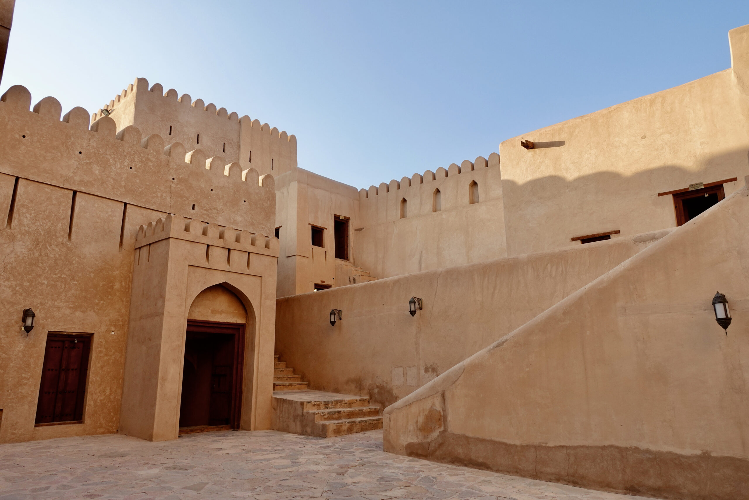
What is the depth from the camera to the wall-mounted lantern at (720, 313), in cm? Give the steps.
Edges: (717, 291), (727, 335)
Physical size across the line of sight: about 38.0 cm
Size in the image = sqrt((727 - 717)^2 + (335 - 291)^2) = 45 px
Focal length: about 520 px
Distance = focal length * physical size / size in the image = 520 * 38.0 / 45 = 439.1 cm
